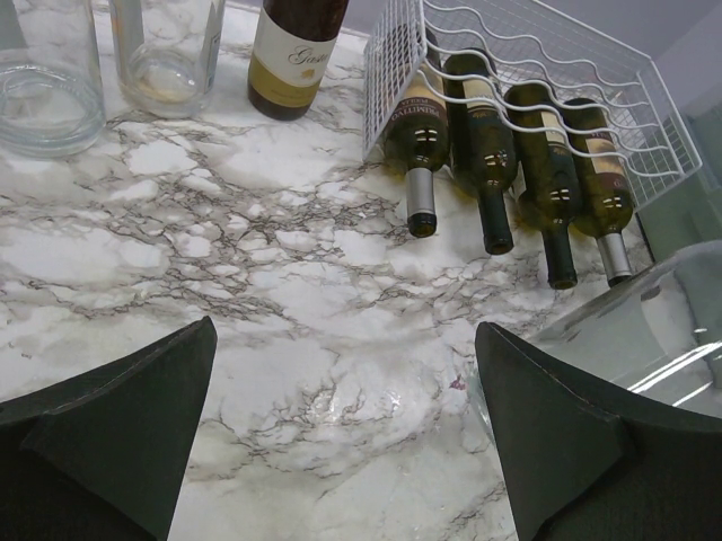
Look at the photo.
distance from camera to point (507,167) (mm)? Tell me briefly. The range from the camera to point (507,167) is 494 mm.
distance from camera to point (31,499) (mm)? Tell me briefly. The range from the camera to point (31,499) is 68 mm.
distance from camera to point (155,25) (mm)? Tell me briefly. The range from the camera to point (155,25) is 356 mm.
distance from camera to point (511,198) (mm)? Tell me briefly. The range from the camera to point (511,198) is 583 mm.
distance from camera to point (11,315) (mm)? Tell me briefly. The range from the camera to point (11,315) is 306 mm.
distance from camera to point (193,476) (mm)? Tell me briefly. The range from the camera to point (193,476) is 304 mm.
